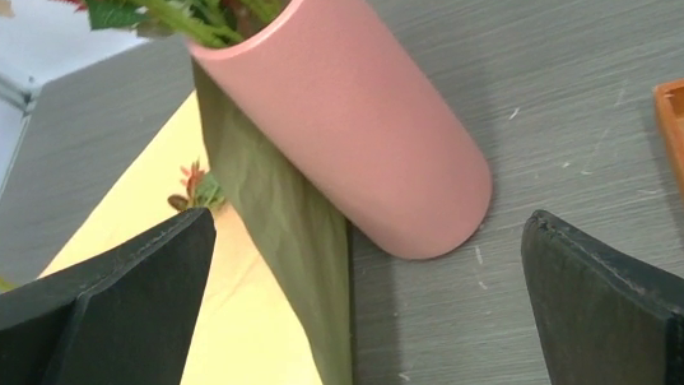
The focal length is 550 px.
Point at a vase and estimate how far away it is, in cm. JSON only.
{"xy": [322, 78], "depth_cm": 29.2}
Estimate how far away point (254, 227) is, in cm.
33.7
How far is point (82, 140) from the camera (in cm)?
80.3
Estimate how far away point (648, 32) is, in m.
0.487
